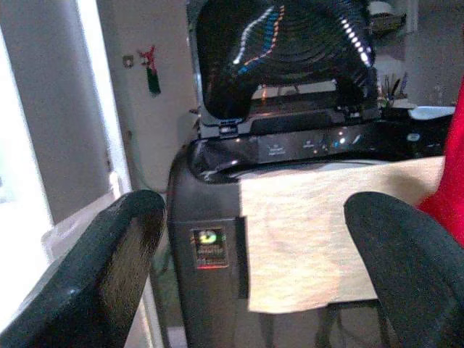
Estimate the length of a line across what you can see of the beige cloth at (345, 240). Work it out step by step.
Physical size ≈ 18.6 cm
Endpoints: (340, 170), (351, 300)
Size in the image = √((351 − 340)² + (300 − 170)²) = 130 px
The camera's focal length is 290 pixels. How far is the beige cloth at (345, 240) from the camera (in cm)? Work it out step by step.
Distance = focal length × physical size ÷ size in the image = 290 × 18.6 ÷ 130 = 41.5 cm
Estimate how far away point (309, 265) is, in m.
0.413
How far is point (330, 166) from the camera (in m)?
0.415
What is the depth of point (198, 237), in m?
0.431
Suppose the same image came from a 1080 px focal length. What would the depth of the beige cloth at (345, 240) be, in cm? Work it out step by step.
Distance = focal length × physical size ÷ size in the image = 1080 × 18.6 ÷ 130 = 154.5 cm
